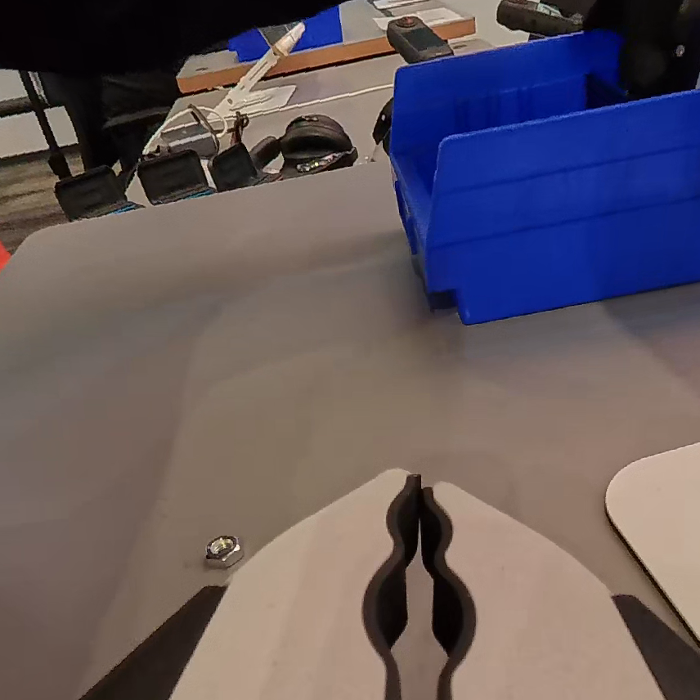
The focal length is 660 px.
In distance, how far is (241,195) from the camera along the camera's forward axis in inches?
28.54

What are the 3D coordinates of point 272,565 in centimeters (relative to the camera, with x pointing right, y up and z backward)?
(-1.2, -3.4, -9.7)

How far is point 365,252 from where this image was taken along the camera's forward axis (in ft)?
1.735

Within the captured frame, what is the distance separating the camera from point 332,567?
0.096 meters

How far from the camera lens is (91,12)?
0.430m

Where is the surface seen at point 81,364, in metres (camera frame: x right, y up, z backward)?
(-0.167, -0.018, -0.451)

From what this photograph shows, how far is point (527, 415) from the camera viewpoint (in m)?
0.307

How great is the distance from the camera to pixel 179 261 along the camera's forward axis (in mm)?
586

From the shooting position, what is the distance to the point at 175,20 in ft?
1.490

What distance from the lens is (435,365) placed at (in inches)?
14.36

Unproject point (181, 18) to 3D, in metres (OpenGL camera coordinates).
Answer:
(-0.091, 0.176, -0.454)

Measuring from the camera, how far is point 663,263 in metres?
0.381
